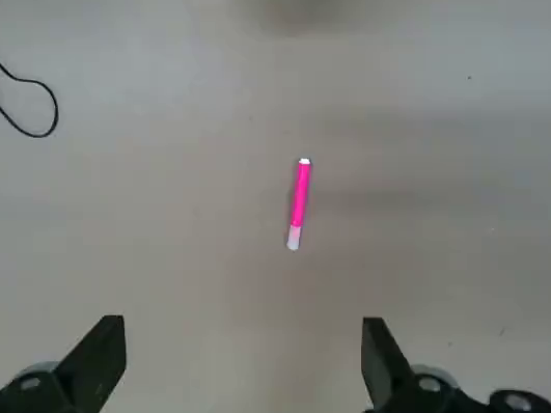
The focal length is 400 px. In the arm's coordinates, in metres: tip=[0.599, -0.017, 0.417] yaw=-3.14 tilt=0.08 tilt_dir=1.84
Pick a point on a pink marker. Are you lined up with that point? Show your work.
Pink marker: at (301, 189)
Spot straight below the gripper: (260, 167)
Offset right in the picture ≈ 0.058 m
Offset up in the picture ≈ -0.030 m
Picture right, in the arm's axes = (cos(yaw), sin(yaw)) = (cos(-3.14), sin(-3.14)) = (-1.000, -0.002)
Picture up, in the arm's axes = (-sin(yaw), cos(yaw)) = (0.002, -1.000)
Move = offset right × picture right + offset up × picture up = 0.058 × (-1.000, -0.002) + (-0.030) × (0.002, -1.000) = (-0.058, 0.030) m
Target = tip + move = (0.599, -0.017) + (-0.058, 0.030) = (0.541, 0.013) m
Distance to move = √((-0.058)² + 0.030²) = 0.065 m
Lined up (within 0.02 m)? 0.065 ≥ 0.02, so no
